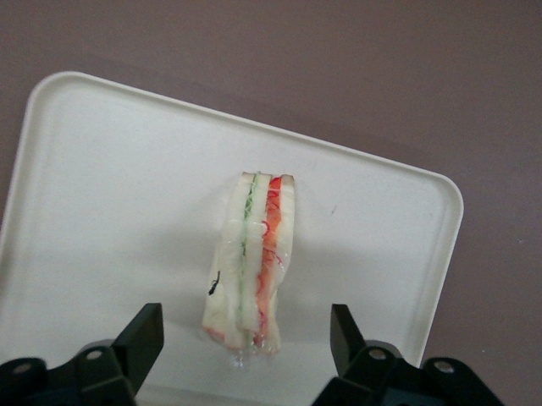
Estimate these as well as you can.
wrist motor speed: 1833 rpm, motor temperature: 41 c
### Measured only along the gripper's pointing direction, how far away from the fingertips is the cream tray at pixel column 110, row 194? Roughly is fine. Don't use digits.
Twelve centimetres

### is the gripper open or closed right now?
it's open

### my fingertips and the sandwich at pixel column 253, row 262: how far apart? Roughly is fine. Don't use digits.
Five centimetres

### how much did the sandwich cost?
i can't tell the price of the sandwich from a photo.

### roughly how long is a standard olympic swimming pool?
an olympic swimming pool is 50 metres long.

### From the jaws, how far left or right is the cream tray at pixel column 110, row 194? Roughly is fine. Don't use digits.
Left by twelve centimetres

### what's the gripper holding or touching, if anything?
it doesn't seem to be holding anything, there's just empty space between its fingers.

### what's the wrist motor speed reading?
1833 rpm

